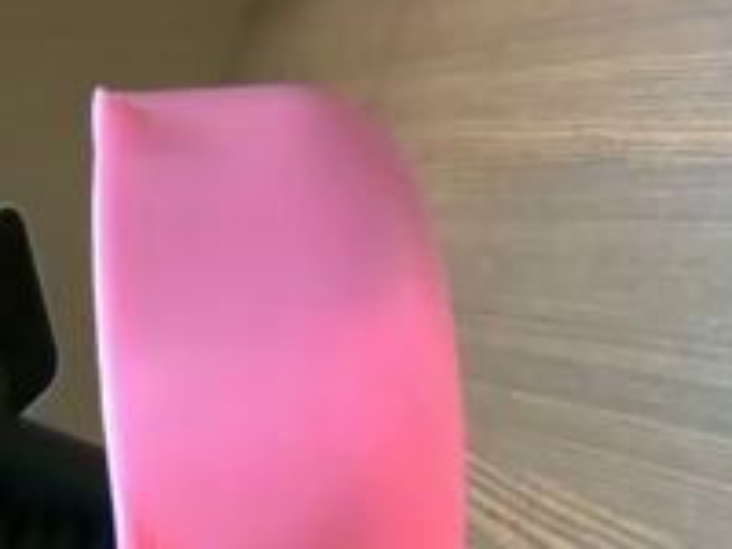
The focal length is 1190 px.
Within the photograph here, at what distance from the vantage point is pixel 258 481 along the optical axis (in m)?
0.106

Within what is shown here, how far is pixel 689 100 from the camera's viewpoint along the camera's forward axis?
0.432 m

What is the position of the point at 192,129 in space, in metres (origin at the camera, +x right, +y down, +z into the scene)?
(-0.018, -0.015, 0.121)

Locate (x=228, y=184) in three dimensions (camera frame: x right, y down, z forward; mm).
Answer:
(-14, -9, 116)

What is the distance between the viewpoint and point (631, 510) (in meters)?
0.392

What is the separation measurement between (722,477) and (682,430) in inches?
0.91

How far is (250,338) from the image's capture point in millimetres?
108

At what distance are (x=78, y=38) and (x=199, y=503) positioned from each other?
76.8 centimetres

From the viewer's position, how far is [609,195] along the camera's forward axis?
454 millimetres

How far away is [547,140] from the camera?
1.634 ft

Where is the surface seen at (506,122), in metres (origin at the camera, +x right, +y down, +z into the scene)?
(0.057, -0.063, 0.531)

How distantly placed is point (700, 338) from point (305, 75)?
1.379ft

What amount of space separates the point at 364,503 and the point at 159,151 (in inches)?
1.56

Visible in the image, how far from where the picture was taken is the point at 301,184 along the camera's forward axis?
0.386 ft

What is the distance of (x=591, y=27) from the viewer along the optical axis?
19.63 inches

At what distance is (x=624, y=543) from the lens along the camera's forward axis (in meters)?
0.388

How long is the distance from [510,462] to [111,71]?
0.500 m

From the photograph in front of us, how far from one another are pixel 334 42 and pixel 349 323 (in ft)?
2.087
